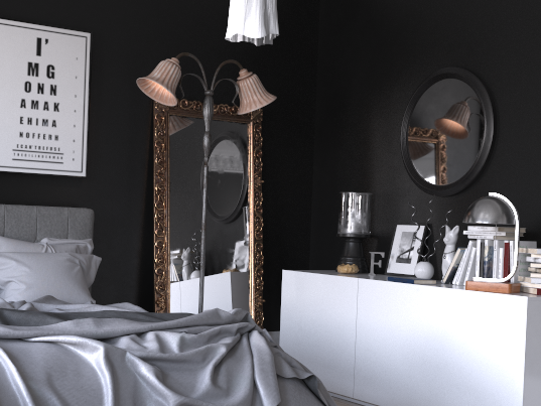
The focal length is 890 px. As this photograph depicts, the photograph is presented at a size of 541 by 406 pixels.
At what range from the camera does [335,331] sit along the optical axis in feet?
20.9

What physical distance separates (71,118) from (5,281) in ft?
4.73

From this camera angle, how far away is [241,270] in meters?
7.21

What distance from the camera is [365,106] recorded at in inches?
286

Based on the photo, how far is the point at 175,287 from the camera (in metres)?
6.87

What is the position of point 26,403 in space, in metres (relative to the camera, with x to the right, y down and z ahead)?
(-0.97, 0.79, 3.49)

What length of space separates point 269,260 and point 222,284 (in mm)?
602

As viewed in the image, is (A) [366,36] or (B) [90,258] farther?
(A) [366,36]

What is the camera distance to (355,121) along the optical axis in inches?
289

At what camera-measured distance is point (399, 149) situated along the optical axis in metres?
6.89

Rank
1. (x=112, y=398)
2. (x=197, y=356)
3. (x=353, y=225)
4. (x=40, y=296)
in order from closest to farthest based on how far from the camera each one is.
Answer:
(x=112, y=398) → (x=197, y=356) → (x=40, y=296) → (x=353, y=225)

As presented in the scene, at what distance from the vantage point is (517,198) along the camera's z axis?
5910mm

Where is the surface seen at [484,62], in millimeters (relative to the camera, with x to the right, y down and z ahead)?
(1468, -960, 6218)

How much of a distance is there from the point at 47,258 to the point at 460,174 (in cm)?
289

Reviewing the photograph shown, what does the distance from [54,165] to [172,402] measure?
10.1 ft

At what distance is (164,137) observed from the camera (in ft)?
22.7

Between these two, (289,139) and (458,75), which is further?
(289,139)

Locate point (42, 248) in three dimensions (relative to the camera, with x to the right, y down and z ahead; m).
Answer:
(-1.55, 0.31, 6.07)

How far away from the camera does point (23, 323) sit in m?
4.16

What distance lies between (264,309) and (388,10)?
263 cm

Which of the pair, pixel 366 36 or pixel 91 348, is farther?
pixel 366 36

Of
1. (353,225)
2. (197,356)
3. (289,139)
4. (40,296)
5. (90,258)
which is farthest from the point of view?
(289,139)

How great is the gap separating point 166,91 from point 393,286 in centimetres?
208
